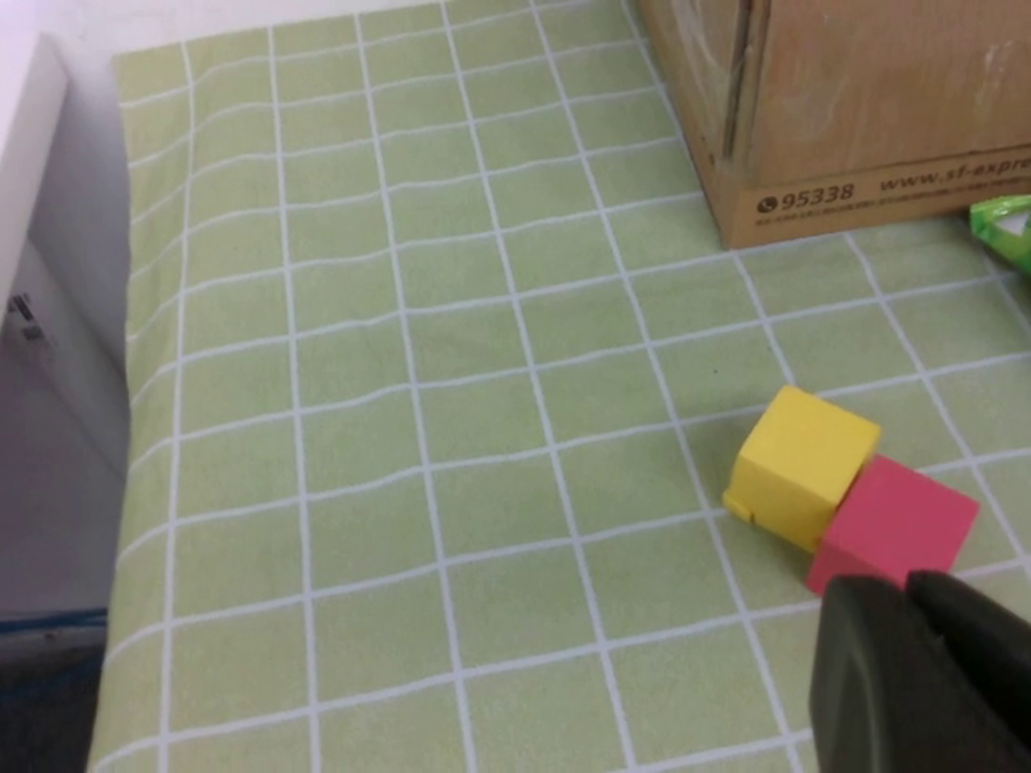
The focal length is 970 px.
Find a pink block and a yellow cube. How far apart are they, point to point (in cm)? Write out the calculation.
Pink block: pixel (899, 522), depth ≈ 30.4 cm
Yellow cube: pixel (807, 450), depth ≈ 32.2 cm
Difference in the image plane ≈ 3.1 cm
Depth difference = 32.2 - 30.4 = 1.8 cm
Distance = sqrt(difference in the image plane^2 + depth difference^2) = sqrt(3.1^2 + 1.8^2) = 3.6 cm
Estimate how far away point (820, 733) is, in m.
0.11
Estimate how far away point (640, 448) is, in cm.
37.1
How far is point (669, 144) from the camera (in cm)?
47.6
